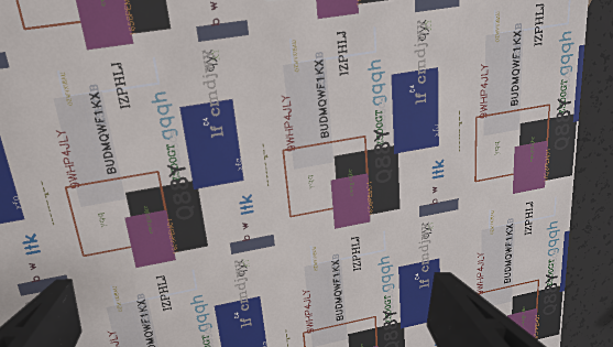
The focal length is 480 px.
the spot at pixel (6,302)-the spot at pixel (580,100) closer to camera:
spot at pixel (6,302)
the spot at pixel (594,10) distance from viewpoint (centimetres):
19.9
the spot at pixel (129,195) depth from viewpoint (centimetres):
15.9
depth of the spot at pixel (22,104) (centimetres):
14.2
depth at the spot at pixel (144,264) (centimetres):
16.5
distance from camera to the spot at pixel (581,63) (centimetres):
20.0
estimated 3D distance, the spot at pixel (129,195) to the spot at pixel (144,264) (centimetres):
2.7
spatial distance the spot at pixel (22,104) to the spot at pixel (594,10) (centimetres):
20.8
